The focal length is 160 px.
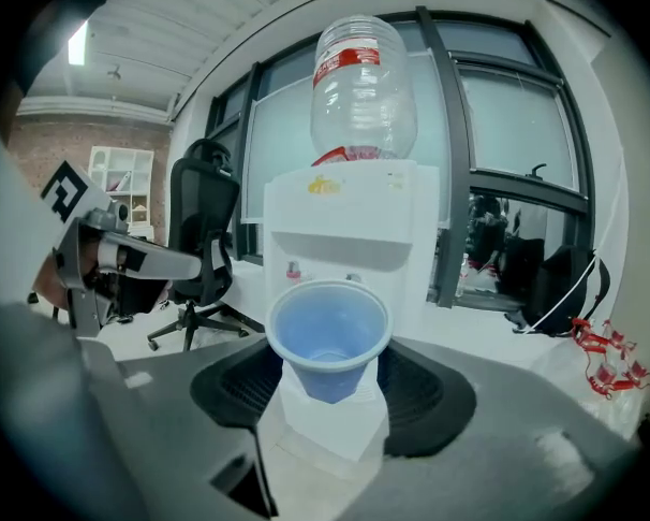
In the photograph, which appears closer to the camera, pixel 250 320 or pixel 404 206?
pixel 404 206

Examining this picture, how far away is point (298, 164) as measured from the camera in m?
1.052

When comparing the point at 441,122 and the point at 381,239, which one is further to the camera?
the point at 441,122

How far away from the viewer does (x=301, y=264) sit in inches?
11.83

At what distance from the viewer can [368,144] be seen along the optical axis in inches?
9.66

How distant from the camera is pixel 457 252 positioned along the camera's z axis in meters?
0.638

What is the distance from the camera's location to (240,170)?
1.264 meters

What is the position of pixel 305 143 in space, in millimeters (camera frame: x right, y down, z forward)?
(-144, -824, 992)

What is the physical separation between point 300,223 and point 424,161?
2.815 feet

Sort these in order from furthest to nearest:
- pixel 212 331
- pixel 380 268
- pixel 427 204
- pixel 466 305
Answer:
pixel 212 331
pixel 466 305
pixel 380 268
pixel 427 204

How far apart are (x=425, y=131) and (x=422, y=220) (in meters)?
0.921

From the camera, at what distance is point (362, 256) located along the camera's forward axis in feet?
0.730

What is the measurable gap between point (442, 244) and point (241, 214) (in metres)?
1.575

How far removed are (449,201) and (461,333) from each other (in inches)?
24.58

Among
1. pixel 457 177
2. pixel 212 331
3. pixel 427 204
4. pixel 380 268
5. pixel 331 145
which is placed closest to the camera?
pixel 427 204

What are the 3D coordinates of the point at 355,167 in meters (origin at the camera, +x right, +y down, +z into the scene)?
(0.038, -0.117, 0.184)

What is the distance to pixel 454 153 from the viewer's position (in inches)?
21.80

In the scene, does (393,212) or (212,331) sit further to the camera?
(212,331)

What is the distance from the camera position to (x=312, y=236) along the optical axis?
262 mm

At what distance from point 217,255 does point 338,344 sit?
2.850 feet

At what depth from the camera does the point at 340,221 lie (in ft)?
0.676

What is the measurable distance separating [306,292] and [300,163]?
1.185m

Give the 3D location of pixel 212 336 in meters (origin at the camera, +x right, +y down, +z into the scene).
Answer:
(-0.744, 0.506, 0.901)
